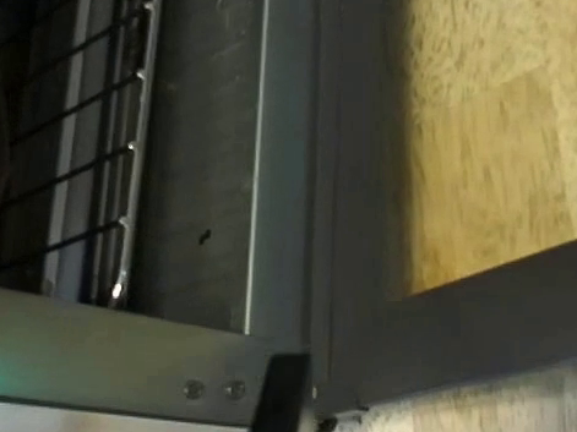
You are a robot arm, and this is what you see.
Measured in 3D, the distance from the point at column 218, row 187 to the point at column 319, row 335 is 8.9 centimetres.
Of the point at column 319, row 335 and the point at column 502, row 340, nearest the camera position is the point at column 502, row 340.
Measured in 3D, the distance from the point at column 309, row 116 to the point at column 337, row 67 is 2.3 centimetres.
From the lens, the point at column 499, row 425 is about 25.9 centimetres away.
